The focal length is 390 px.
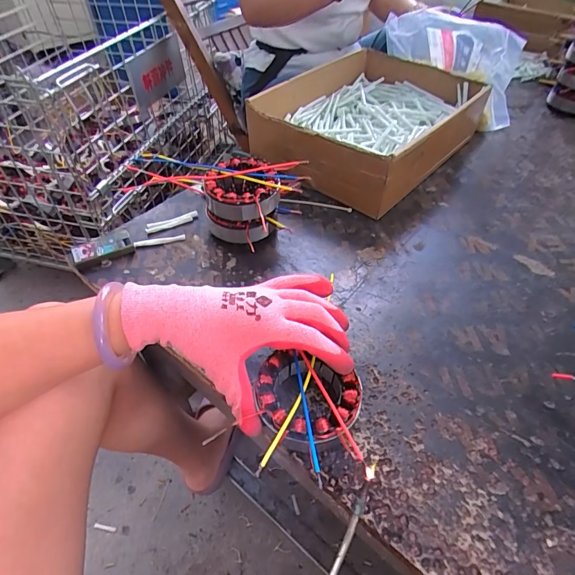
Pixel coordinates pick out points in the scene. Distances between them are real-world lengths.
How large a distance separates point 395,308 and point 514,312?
0.13 metres

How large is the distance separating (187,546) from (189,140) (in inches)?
44.02

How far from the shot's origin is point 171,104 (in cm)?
124.9

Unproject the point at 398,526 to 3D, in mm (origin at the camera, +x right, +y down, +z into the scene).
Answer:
(80, 173, 283)

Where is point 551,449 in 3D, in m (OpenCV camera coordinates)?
(0.217, 0.133, 0.322)

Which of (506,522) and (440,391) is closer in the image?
(506,522)

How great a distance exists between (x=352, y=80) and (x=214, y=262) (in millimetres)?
451

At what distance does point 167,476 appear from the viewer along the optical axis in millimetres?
835

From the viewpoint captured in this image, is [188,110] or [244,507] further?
[188,110]

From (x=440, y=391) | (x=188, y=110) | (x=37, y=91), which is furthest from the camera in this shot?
(x=188, y=110)

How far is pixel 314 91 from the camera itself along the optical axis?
0.64m

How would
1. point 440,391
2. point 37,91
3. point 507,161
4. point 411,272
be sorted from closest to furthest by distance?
point 440,391 → point 411,272 → point 507,161 → point 37,91

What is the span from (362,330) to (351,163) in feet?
0.71

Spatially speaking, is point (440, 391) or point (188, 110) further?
point (188, 110)

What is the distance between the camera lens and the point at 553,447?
323mm

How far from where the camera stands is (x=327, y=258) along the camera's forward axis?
0.47 metres

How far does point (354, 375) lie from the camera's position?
0.33m

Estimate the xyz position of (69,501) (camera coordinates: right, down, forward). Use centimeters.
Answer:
(-19.2, 18.8, 34.4)

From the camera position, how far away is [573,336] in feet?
1.31

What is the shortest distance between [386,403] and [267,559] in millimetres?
570

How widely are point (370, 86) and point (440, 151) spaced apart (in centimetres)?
22.3

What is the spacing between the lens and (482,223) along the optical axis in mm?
520

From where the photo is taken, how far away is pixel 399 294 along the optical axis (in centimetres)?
43.5
